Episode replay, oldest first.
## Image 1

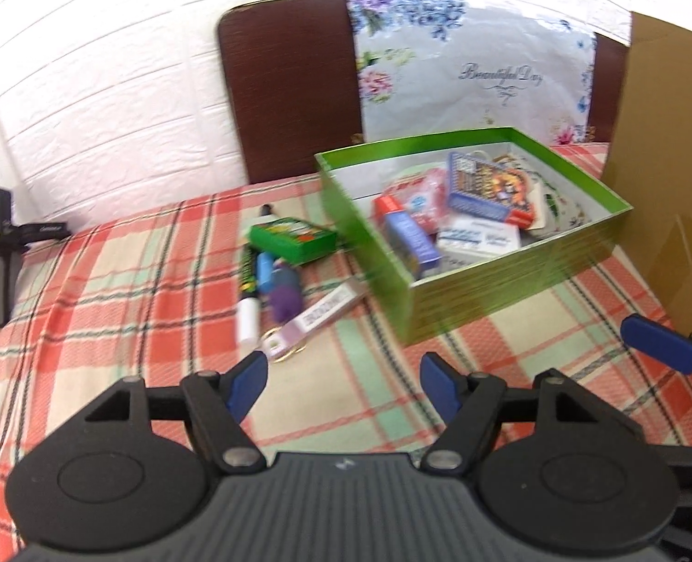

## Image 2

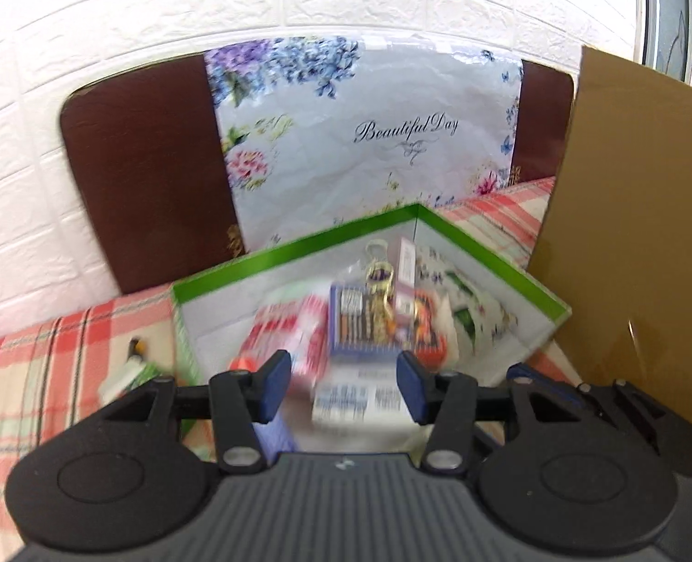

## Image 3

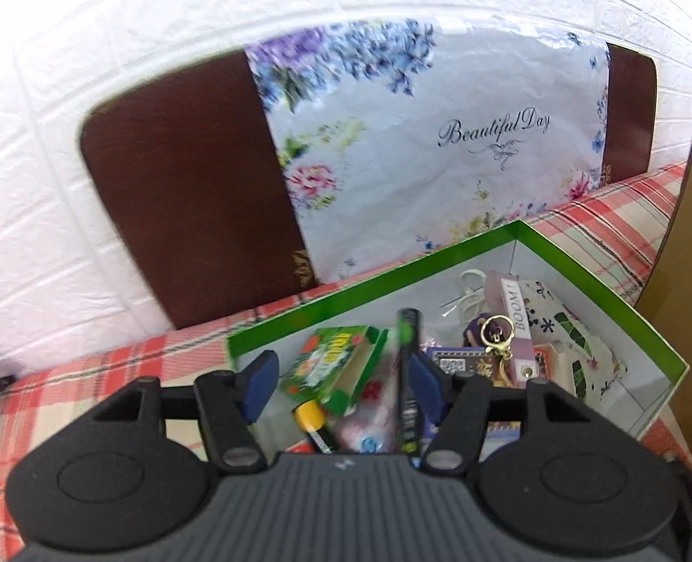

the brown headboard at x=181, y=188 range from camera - 0.264 m
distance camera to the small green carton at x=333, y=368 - 0.207 m
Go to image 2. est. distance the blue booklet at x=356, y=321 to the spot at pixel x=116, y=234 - 0.281 m
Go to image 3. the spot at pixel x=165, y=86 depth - 0.212 m
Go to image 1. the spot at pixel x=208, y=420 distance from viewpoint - 0.071 m
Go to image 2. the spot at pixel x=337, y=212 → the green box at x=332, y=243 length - 0.113 m
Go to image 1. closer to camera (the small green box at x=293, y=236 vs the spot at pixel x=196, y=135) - the small green box at x=293, y=236
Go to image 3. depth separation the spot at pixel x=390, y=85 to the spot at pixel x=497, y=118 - 0.048 m
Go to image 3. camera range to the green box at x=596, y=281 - 0.219 m
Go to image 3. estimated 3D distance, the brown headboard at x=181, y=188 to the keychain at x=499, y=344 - 0.272 m
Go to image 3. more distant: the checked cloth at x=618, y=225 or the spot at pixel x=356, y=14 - the checked cloth at x=618, y=225
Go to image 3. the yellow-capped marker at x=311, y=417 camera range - 0.183 m
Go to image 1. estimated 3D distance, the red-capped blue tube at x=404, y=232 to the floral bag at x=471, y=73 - 0.338 m
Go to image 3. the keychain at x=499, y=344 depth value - 0.193 m
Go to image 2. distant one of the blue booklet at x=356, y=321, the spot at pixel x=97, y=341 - the spot at pixel x=97, y=341
